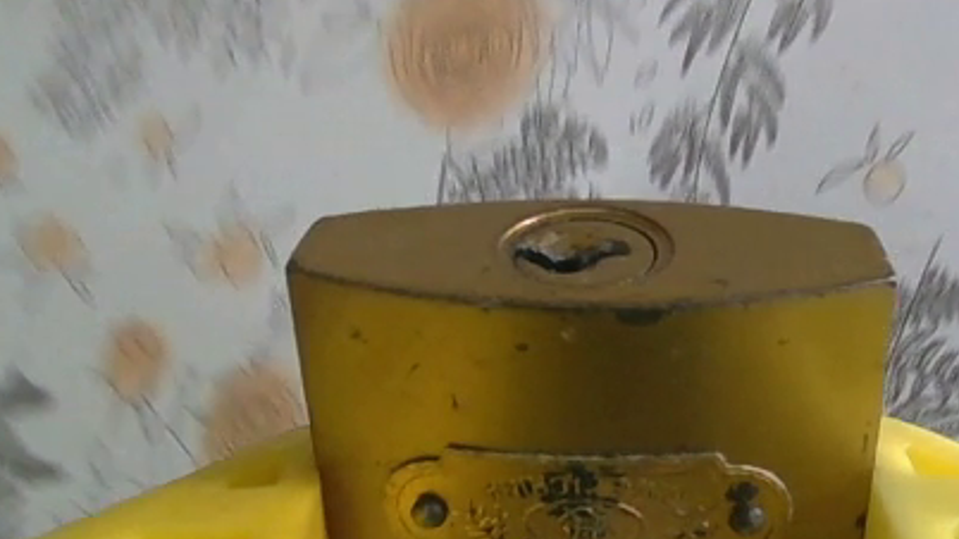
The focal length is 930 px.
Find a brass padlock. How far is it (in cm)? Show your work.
Pixel: (595, 416)
Edge pixels: (313, 440), (876, 440)
Size in pixels = 876 − 313 = 563 px
Physical size ≈ 4.6 cm
Depth = focal length × physical size / size in pixels = 930 × 4.6 / 563 = 7.6 cm
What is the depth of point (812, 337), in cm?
6.9
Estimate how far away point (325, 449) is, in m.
0.078
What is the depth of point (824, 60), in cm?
20.7
